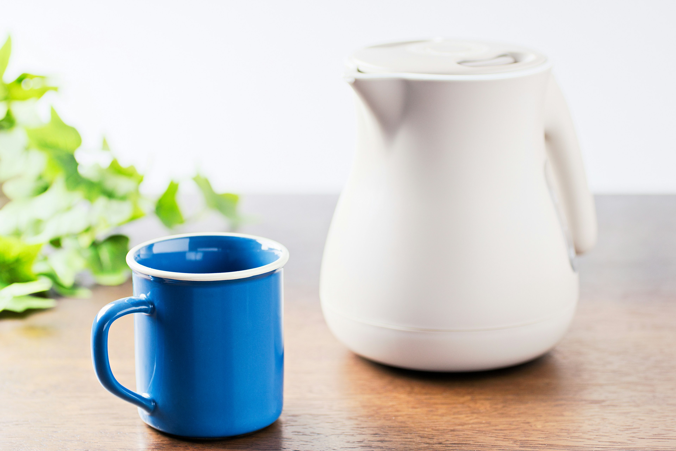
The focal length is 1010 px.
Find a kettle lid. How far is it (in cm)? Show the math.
Location: (445, 58)
Edge pixels: (349, 58), (545, 58)
Size in pixels = 545 − 349 = 196 px
Actual size ≈ 12.1 cm
Distance = focal length × actual size ÷ size in pixels = 1010 × 12.1 ÷ 196 = 62.4 cm
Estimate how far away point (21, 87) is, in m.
0.810
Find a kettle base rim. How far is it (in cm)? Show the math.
Location: (450, 343)
Edge pixels: (343, 343), (562, 337)
Size in pixels = √((562 − 343)² + (343 − 337)²) = 219 px
Actual size ≈ 13.4 cm
Distance = focal length × actual size ÷ size in pixels = 1010 × 13.4 ÷ 219 = 61.8 cm
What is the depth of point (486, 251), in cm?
60.4
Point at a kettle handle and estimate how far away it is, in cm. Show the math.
Location: (568, 170)
Edge pixels: (549, 79), (587, 250)
Size in pixels = √((587 − 549)² + (250 − 79)²) = 175 px
Actual size ≈ 11.6 cm
Distance = focal length × actual size ÷ size in pixels = 1010 × 11.6 ÷ 175 = 66.9 cm
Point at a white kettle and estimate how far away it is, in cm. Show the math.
Location: (457, 210)
Edge pixels: (444, 370), (471, 42)
Size in pixels = √((471 − 444)² + (370 − 42)²) = 329 px
Actual size ≈ 19.9 cm
Distance = focal length × actual size ÷ size in pixels = 1010 × 19.9 ÷ 329 = 61.1 cm
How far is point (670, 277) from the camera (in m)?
0.822
